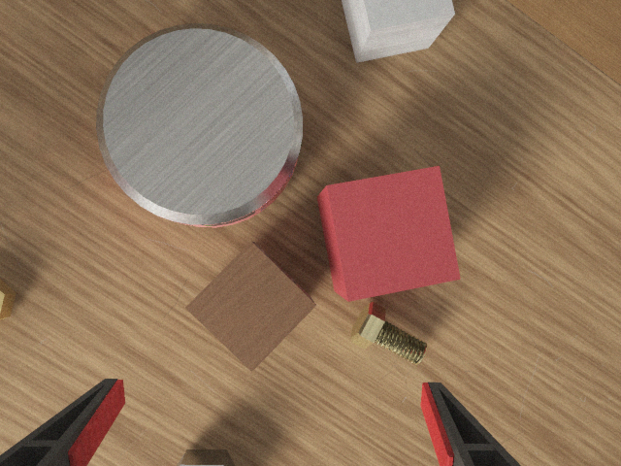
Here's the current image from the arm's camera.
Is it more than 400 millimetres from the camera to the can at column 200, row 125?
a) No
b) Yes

a

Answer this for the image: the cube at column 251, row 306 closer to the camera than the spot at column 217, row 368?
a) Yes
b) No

a

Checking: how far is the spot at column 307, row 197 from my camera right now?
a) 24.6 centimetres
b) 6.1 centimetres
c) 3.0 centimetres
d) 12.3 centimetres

a

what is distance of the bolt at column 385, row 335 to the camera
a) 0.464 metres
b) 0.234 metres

b

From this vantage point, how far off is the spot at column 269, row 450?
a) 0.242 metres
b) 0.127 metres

a

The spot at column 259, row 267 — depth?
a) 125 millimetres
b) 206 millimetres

b

